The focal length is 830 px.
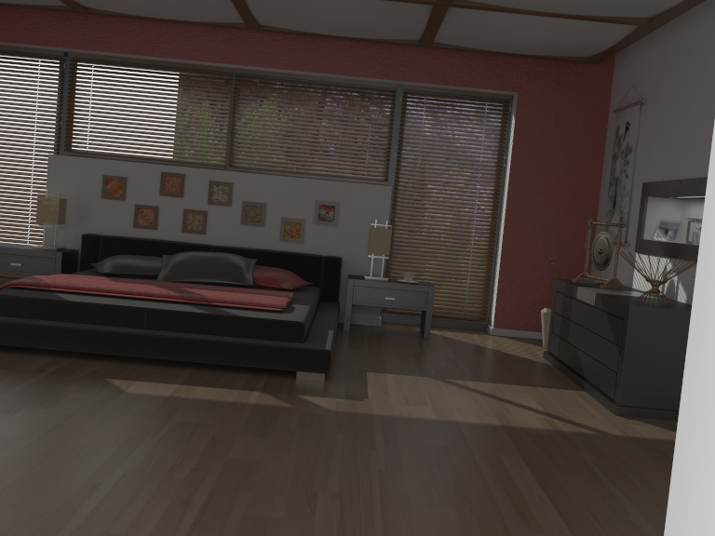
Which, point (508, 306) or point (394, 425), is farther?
point (508, 306)

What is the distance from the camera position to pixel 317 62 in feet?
23.0

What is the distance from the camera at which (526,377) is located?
535cm

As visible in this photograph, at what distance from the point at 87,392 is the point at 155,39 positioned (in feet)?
13.0

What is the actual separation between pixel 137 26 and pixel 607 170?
4.15 metres

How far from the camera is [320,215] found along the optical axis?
7014 millimetres

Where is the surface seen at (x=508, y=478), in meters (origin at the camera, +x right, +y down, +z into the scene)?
(0.59, 0.82, 3.21)

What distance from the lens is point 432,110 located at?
729 centimetres

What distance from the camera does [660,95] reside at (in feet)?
19.2

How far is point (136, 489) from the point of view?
108 inches

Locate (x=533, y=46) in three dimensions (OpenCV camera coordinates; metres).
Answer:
(1.32, -1.66, 6.16)

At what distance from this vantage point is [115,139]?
7229mm

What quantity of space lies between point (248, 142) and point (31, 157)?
1898mm

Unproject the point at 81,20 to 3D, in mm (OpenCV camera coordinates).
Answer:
(-2324, -2082, 6991)

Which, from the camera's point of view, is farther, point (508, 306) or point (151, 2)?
point (508, 306)

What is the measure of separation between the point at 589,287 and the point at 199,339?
2649 millimetres

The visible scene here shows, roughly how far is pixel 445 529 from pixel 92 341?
8.78 feet

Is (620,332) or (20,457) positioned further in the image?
(620,332)

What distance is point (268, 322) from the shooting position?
4.77 m

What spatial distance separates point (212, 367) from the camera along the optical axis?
4789mm

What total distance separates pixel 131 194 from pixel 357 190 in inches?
75.2

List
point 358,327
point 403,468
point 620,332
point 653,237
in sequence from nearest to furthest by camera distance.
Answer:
point 403,468
point 620,332
point 653,237
point 358,327

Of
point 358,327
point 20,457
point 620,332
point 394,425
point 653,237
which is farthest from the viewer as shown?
point 358,327
